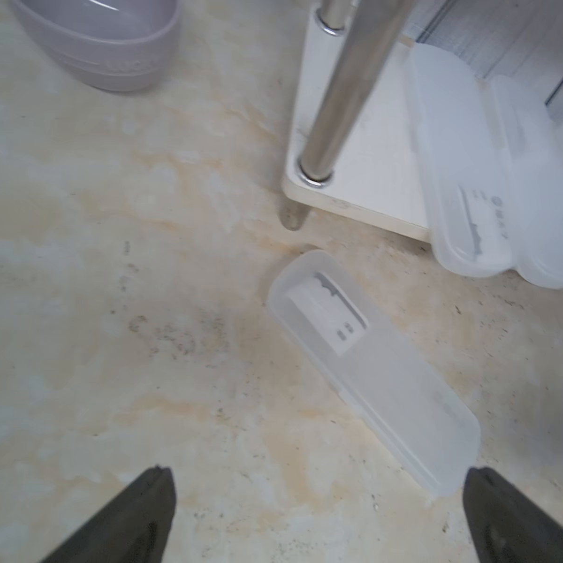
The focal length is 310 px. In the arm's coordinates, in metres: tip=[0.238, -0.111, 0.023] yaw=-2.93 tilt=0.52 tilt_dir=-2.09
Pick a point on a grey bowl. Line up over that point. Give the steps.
Grey bowl: pixel (94, 51)
Spot straight below the gripper: (235, 349)
Error right in the picture ≈ -0.093 m
Error up in the picture ≈ 0.212 m
Picture right, in the arm's axes = (cos(yaw), sin(yaw)) = (cos(-2.93), sin(-2.93)) = (-0.978, -0.210)
Picture up, in the arm's axes = (-sin(yaw), cos(yaw)) = (0.210, -0.978)
Move = error right · picture right + error up · picture up = -0.093 · (-0.978, -0.210) + 0.212 · (0.210, -0.978) = (0.135, -0.188) m
Target = tip + move = (0.238, -0.111) + (0.135, -0.188) = (0.373, -0.299) m
Distance to move = √(0.135² + (-0.188)²) = 0.231 m
Already lined up (within 0.02 m)? 0.231 ≥ 0.02, so no
